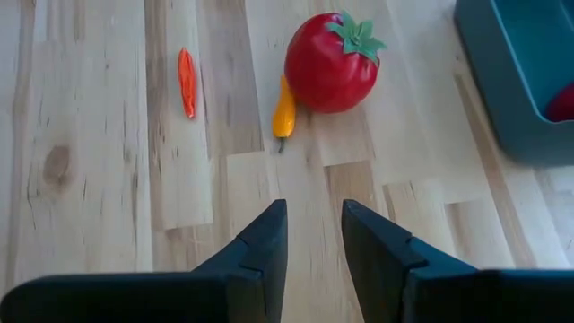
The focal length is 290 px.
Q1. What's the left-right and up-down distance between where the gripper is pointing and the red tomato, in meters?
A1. 0.014 right and 0.050 up

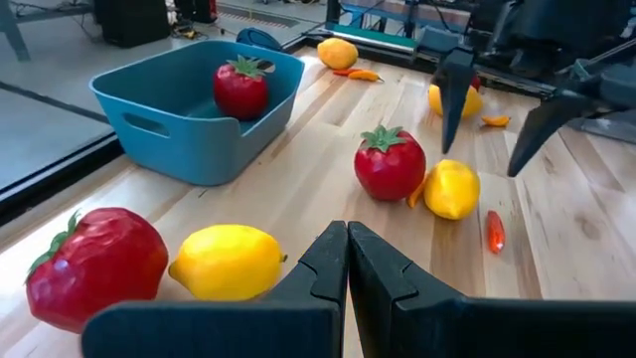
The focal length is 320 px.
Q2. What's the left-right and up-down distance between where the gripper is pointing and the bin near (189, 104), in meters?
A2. 0.177 left and 0.008 up

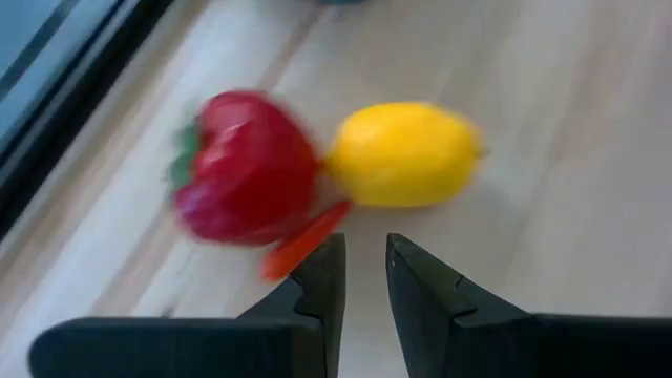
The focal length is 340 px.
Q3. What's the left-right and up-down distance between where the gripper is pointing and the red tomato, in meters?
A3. 0.044 left and 0.021 up

